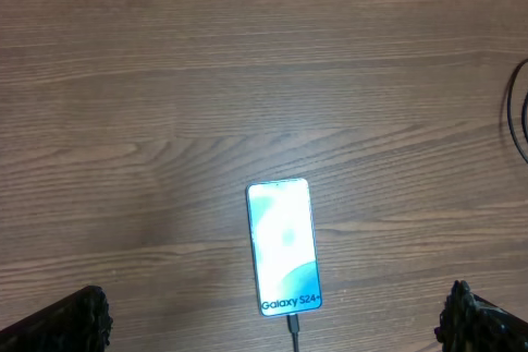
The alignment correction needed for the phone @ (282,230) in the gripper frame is 0.001 m to the right and 0.169 m down.
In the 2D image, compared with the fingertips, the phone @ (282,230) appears higher.
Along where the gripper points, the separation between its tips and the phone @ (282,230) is 0.287 m.
